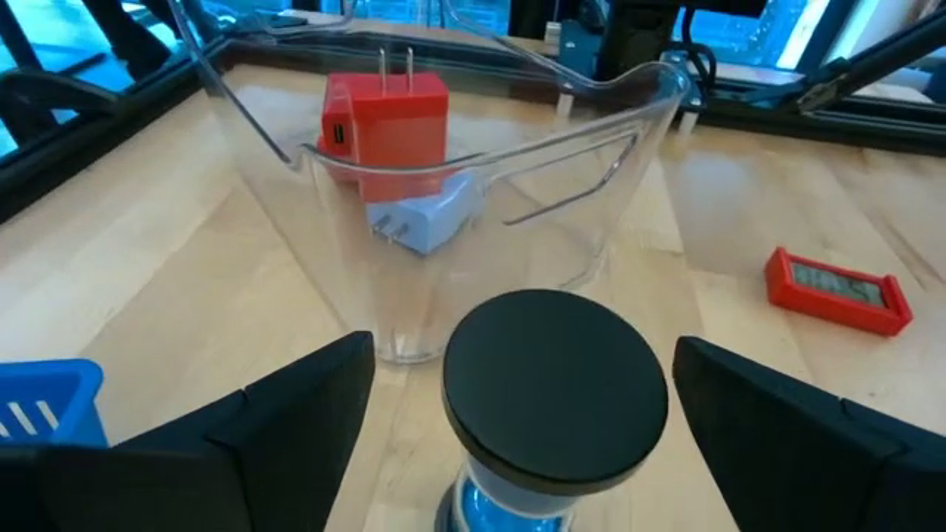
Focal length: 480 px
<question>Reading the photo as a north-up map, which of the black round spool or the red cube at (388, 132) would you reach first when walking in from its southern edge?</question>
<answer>the black round spool</answer>
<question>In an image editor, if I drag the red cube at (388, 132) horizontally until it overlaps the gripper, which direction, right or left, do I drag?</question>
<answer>right</answer>
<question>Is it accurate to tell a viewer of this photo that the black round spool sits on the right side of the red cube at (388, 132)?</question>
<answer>yes</answer>
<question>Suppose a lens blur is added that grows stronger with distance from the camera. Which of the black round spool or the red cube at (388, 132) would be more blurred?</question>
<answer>the red cube</answer>
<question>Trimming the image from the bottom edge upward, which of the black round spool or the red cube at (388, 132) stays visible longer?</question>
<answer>the red cube</answer>
